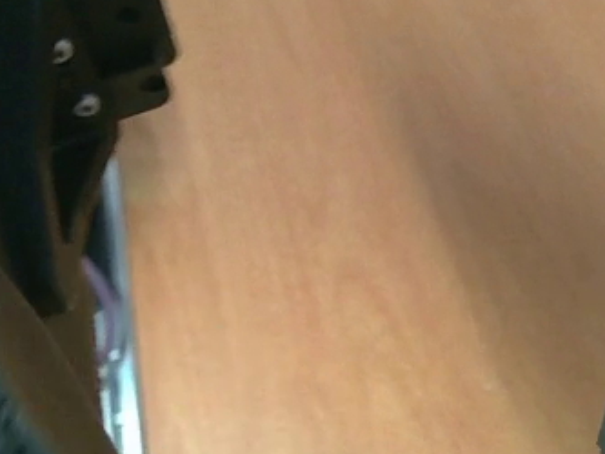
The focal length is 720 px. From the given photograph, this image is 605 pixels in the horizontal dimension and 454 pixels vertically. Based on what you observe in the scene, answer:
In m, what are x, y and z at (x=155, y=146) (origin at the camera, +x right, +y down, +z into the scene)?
(-0.115, -0.063, 0.551)

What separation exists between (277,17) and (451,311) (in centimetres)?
29.7

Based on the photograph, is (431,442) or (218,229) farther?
(218,229)

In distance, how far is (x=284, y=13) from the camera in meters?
0.59

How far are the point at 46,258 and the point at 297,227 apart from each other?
333 mm

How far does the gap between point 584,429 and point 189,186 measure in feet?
0.99

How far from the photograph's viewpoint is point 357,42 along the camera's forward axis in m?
0.55

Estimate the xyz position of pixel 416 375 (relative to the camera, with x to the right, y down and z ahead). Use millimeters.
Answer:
(64, 83, 413)

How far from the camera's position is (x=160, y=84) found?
8.69 inches

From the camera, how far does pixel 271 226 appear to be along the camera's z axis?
1.601 ft

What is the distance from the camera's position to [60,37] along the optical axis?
0.581ft

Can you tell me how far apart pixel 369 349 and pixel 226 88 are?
248 millimetres

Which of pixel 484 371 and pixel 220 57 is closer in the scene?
pixel 484 371

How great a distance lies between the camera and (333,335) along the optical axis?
17.24 inches

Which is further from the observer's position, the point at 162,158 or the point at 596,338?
the point at 162,158

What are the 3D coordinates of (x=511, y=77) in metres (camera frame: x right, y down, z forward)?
(0.145, -0.105, 0.498)

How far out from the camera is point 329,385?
0.42 meters

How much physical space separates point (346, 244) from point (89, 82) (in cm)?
28.7

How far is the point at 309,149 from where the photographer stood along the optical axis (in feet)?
1.68

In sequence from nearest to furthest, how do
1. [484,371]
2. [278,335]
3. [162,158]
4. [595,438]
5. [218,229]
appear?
[595,438], [484,371], [278,335], [218,229], [162,158]

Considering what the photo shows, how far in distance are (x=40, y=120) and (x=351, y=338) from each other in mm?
302

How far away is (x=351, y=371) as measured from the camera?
424mm

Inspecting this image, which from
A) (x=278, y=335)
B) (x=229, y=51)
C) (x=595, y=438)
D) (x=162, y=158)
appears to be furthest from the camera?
(x=229, y=51)
